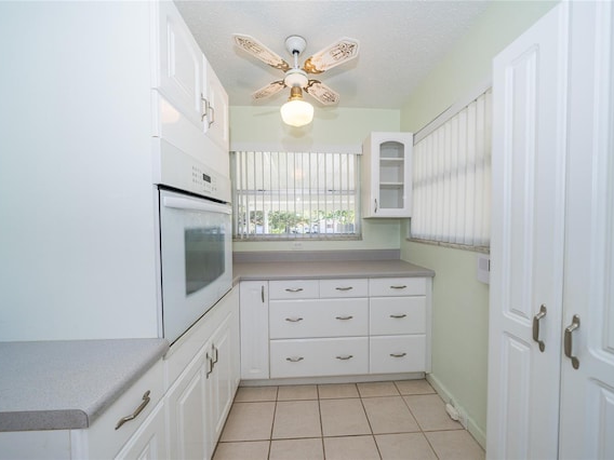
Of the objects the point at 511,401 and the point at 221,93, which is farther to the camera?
the point at 221,93

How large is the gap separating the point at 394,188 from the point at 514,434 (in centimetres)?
185

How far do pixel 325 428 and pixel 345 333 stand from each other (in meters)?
0.60

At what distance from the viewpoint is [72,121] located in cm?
81

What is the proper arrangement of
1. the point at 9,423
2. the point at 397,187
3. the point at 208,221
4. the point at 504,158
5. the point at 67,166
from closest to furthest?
the point at 9,423 → the point at 67,166 → the point at 504,158 → the point at 208,221 → the point at 397,187

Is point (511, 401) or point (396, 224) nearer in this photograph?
point (511, 401)

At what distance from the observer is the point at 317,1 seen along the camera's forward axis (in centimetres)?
132

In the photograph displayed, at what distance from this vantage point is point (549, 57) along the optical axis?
30.8 inches

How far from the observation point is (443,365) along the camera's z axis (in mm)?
1784

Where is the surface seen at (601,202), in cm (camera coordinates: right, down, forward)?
(79, -7, 65)

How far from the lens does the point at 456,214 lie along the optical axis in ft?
5.28

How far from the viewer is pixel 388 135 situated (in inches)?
87.2

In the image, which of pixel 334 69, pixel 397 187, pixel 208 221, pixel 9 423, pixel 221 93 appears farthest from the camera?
pixel 397 187

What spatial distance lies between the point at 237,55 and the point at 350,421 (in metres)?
2.57

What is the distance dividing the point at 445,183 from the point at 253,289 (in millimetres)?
1594

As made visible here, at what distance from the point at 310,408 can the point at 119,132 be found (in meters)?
1.89

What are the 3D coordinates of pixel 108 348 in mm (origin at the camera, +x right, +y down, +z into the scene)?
(-600, 359, 781)

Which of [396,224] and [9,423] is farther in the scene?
[396,224]

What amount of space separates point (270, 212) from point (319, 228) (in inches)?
20.9

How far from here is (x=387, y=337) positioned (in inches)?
76.2

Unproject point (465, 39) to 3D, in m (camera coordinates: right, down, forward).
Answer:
(0.98, -1.17, 1.51)

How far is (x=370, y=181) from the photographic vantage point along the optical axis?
2275 mm

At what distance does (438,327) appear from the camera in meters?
1.86
